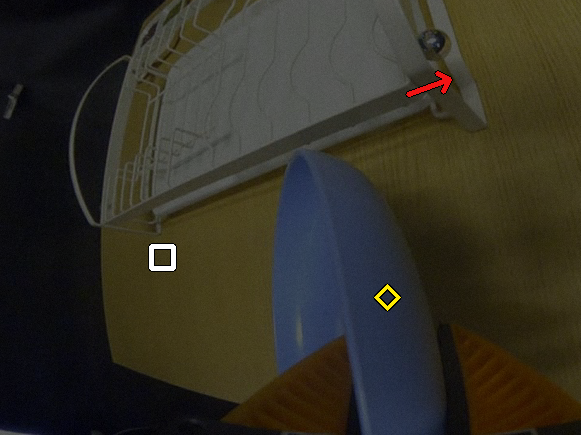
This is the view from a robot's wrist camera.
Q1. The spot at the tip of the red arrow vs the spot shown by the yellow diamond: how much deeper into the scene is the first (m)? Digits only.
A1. 0.136

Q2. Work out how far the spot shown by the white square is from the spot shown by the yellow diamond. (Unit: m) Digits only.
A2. 0.427

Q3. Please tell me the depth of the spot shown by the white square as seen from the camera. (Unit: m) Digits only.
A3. 0.479

